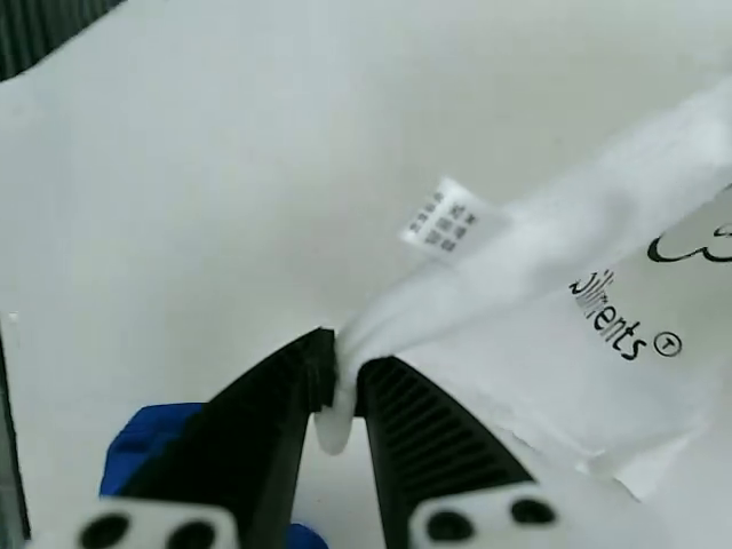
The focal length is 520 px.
<question>what's the real distance pixel x=68, y=440 to pixel x=69, y=125
A. 43.8 cm B. 16.7 cm C. 27.0 cm</question>
<answer>C</answer>
<question>distance from camera to pixel x=499, y=122?
A. 31.2 cm B. 14.5 cm C. 6.7 cm</question>
<answer>A</answer>
<question>How far away does pixel x=143, y=341 sit from the point where this was shot?
A. 40.8 cm B. 21.5 cm C. 11.3 cm D. 77.5 cm</question>
<answer>A</answer>
